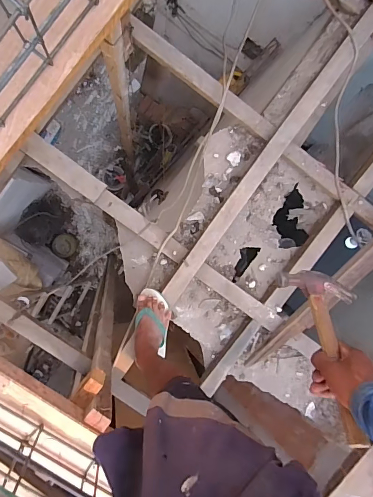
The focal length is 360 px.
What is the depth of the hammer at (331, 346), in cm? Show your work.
Opposite edges: (296, 273), (370, 446)
Real size across the line of sight ~ 29.6 cm
Size in the image = sqrt((370 - 296)**2 + (446 - 273)**2) = 188 px
Distance from the camera = focal length * real size / size in the image = 360 * 29.6 / 188 = 56.7 cm
